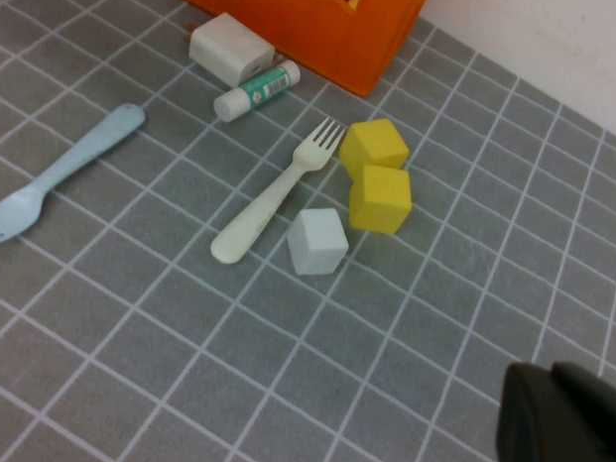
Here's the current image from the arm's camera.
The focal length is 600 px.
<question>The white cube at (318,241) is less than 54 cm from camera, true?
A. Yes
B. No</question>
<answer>A.</answer>
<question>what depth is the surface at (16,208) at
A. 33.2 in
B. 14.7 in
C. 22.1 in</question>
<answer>B.</answer>
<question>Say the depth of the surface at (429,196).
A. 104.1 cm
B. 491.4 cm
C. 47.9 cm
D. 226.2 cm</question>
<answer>C.</answer>
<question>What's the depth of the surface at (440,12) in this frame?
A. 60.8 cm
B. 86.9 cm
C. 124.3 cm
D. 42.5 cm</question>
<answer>A.</answer>
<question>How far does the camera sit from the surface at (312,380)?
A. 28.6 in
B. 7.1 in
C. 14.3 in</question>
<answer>C.</answer>
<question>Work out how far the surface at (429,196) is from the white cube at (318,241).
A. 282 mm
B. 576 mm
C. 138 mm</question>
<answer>C.</answer>
